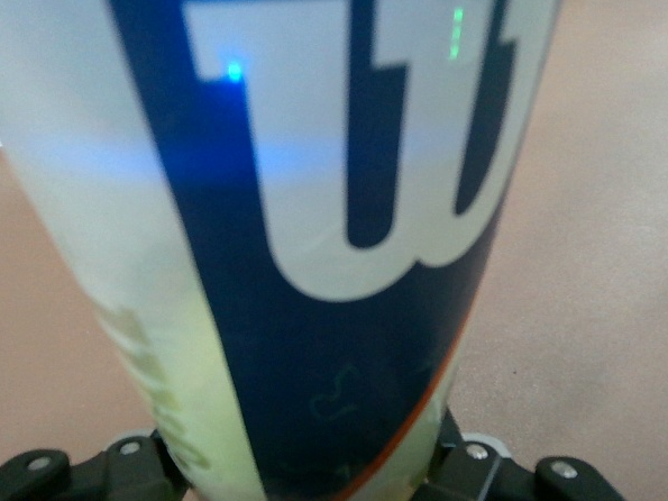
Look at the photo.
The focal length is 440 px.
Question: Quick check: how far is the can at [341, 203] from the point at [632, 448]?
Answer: 21.2 centimeters

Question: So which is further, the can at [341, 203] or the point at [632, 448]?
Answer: The point at [632, 448]

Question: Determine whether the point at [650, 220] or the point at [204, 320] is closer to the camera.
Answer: The point at [204, 320]

